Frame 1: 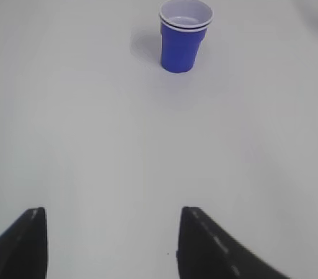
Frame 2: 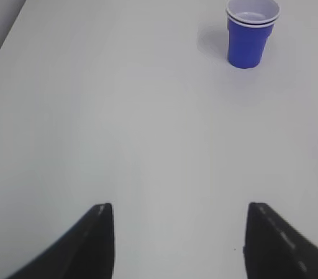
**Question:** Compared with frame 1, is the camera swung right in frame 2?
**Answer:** No

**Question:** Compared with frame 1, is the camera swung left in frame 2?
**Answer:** Yes

